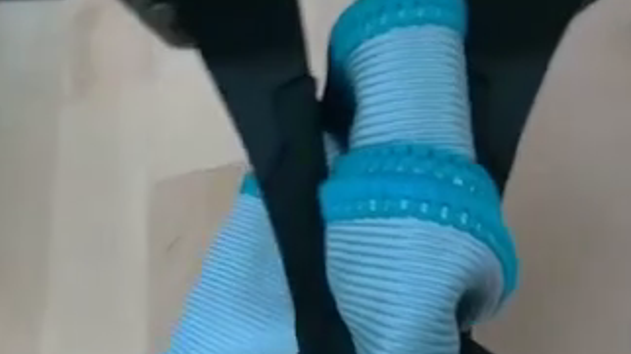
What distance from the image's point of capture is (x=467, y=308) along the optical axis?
8.3cm

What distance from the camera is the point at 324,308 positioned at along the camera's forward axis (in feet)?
0.317

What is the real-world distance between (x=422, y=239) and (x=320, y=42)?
188 millimetres

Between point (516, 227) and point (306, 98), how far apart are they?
0.124 meters

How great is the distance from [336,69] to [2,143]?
0.240 metres

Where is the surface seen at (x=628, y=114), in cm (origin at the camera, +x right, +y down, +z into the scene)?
(10.1, -2.0, 20.4)

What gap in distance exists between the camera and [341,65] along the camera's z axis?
0.333 ft

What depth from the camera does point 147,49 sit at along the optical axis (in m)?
0.289

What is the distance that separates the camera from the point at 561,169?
0.204 metres

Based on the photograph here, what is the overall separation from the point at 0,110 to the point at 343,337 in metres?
0.265

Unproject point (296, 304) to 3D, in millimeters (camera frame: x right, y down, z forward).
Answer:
(-3, 20, 98)

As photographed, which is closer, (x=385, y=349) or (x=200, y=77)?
(x=385, y=349)

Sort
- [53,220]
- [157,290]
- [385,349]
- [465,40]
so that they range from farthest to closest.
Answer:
[53,220] → [157,290] → [465,40] → [385,349]

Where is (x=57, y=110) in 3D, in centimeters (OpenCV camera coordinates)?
(-11.6, -2.9, 29.2)

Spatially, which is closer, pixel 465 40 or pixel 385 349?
pixel 385 349

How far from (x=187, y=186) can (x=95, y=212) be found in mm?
42

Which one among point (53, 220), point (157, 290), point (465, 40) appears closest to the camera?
point (465, 40)

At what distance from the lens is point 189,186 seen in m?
0.250

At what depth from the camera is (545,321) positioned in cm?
18.5

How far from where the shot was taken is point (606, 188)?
7.73 inches

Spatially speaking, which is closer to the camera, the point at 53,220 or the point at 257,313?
the point at 257,313

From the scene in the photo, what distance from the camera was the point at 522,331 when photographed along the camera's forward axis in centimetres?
18.6

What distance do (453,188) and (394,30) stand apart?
1.07 inches
